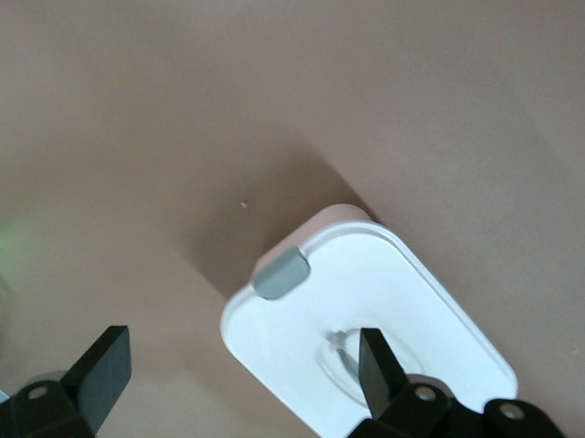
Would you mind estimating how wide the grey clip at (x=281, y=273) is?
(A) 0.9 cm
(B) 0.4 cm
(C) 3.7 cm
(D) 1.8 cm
(C) 3.7 cm
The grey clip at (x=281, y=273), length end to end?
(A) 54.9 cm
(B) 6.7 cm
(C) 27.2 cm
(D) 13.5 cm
(B) 6.7 cm
